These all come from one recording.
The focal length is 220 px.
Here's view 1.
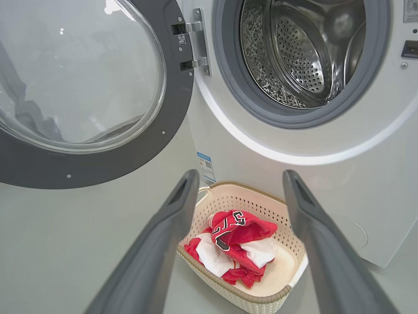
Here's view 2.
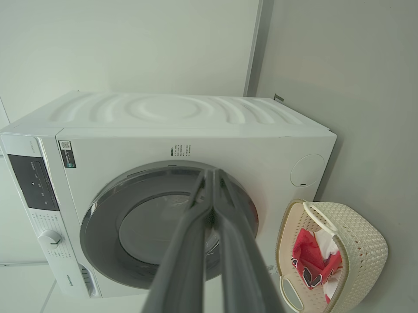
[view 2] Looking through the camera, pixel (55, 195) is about 42.4 centimetres away.
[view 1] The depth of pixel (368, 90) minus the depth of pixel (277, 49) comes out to -41.6 centimetres.
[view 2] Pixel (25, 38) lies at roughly 71.5 centimetres from the camera.
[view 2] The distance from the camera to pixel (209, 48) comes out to 85.3 centimetres.
